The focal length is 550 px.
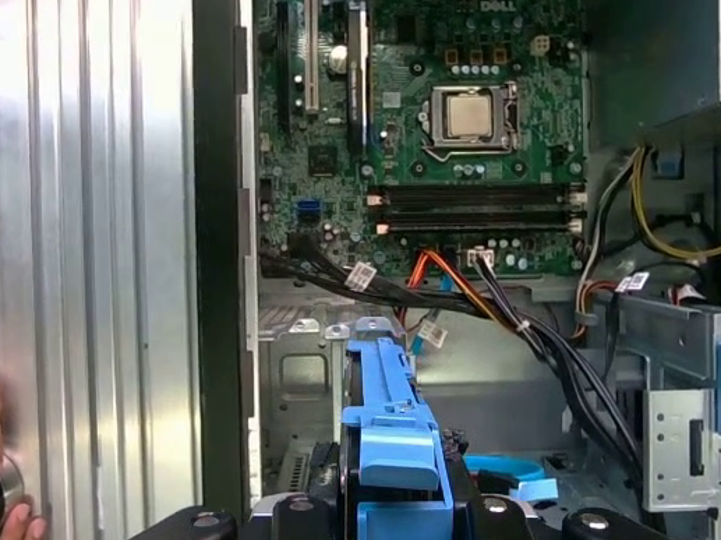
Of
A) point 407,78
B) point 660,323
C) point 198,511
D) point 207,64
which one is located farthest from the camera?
point 407,78

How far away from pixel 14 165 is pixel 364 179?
0.889 ft

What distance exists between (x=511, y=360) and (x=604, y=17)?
0.864 ft

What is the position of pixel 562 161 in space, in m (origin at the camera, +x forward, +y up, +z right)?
(0.405, 0.081, 0.149)

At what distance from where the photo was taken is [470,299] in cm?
36.3

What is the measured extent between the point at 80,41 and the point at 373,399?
39.4 centimetres

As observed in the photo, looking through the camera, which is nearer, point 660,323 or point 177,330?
point 660,323

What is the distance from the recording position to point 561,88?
0.41 meters

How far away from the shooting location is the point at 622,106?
1.210 feet

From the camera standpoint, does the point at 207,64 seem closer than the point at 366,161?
Yes

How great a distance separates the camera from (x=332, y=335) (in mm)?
272

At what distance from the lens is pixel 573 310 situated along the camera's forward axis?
42.4cm

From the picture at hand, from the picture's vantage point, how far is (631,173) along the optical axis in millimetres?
403

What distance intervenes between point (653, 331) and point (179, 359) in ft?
1.08

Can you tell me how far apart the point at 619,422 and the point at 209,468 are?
22.8 centimetres

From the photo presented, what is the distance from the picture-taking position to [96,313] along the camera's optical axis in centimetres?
42.5

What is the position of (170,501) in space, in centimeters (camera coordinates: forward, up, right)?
(43.4, -18.1, -14.9)

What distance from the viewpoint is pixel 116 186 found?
1.376 feet

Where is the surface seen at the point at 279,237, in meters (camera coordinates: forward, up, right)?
(0.405, 0.024, -0.060)

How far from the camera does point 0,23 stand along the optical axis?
411mm

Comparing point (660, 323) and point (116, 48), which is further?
point (116, 48)

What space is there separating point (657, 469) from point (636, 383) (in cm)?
16.4

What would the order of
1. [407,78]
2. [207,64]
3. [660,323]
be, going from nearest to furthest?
[207,64]
[660,323]
[407,78]
